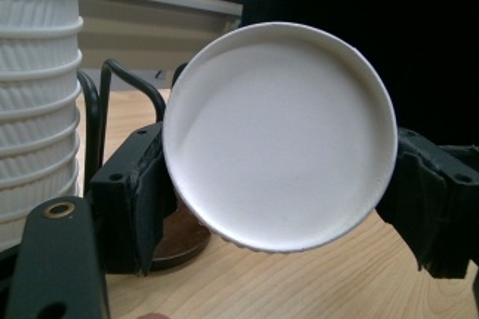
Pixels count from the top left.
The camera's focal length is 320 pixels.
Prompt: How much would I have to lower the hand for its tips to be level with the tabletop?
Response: 5.5 inches

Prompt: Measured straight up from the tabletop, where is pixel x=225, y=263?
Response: 0.0 inches

